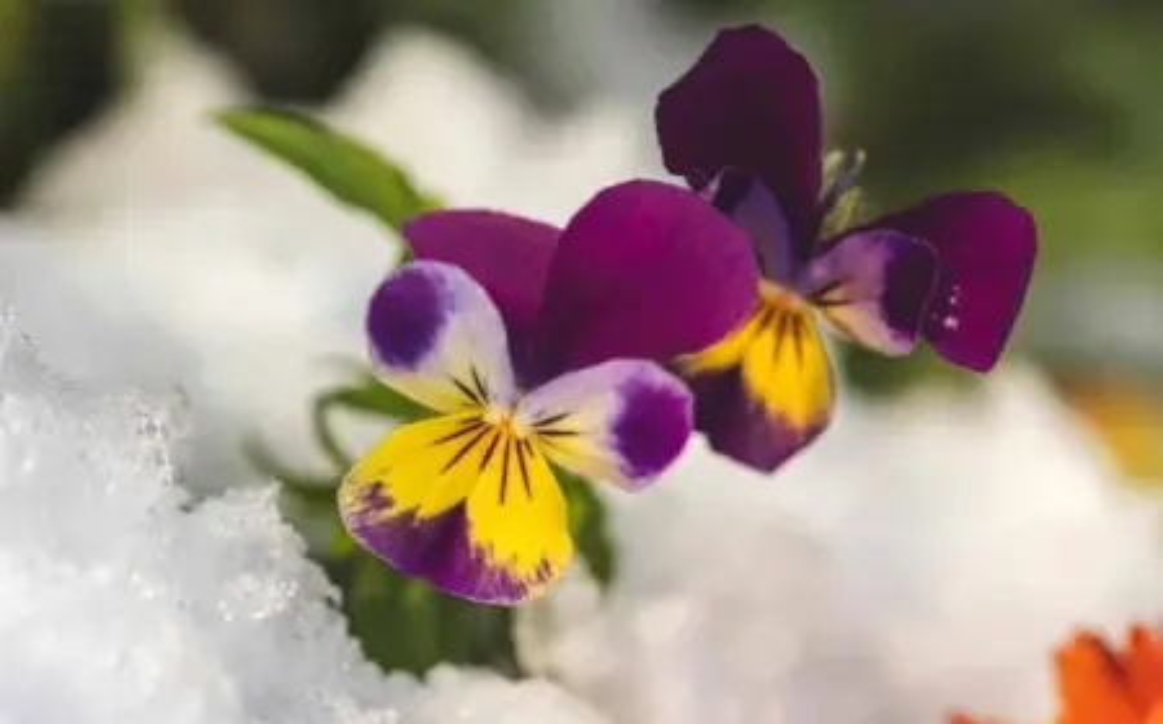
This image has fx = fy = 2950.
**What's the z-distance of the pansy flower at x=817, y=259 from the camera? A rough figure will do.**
26 centimetres.

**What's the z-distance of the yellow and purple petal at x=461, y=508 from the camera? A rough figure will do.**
25 centimetres.

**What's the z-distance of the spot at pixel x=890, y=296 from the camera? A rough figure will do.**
25 centimetres.

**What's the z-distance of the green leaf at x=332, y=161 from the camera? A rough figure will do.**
28 centimetres.

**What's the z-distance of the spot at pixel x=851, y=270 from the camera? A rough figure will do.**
26 centimetres.

